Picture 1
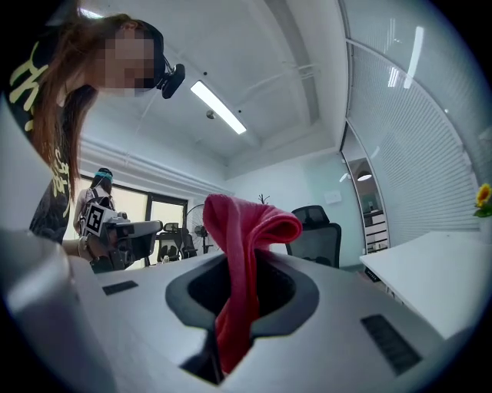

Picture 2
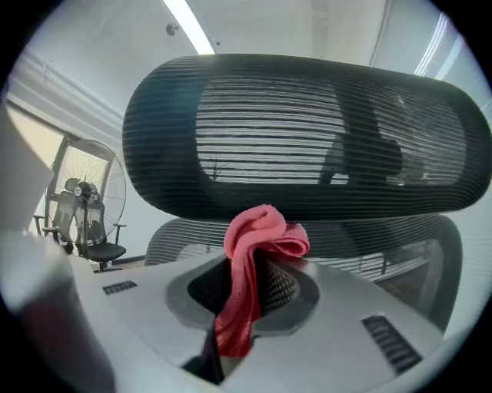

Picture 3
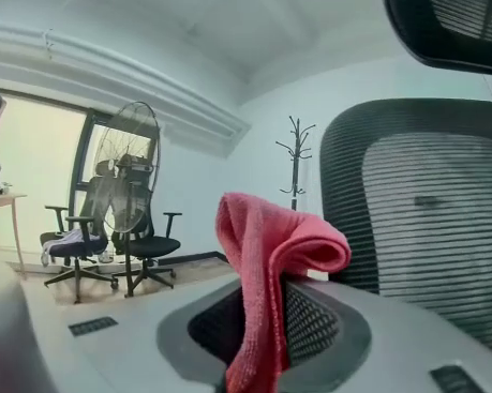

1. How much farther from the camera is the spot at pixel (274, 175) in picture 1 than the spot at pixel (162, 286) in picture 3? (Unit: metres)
1.29
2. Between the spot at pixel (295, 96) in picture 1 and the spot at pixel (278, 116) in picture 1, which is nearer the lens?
spot at pixel (295, 96) in picture 1
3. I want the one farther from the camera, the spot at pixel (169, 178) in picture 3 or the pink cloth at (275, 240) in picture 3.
spot at pixel (169, 178) in picture 3
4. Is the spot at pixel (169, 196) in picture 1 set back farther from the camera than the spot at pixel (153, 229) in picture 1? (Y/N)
Y.
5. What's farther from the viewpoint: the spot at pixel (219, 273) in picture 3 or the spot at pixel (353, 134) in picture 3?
spot at pixel (219, 273) in picture 3
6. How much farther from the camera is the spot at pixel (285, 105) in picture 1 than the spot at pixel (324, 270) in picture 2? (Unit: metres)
2.06
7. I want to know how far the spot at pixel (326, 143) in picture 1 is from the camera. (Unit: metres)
2.15
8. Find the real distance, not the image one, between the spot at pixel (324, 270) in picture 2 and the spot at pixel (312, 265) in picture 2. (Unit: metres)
0.01
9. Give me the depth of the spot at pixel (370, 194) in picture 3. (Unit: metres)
0.12
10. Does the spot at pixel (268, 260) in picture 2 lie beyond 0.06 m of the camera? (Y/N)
Y.
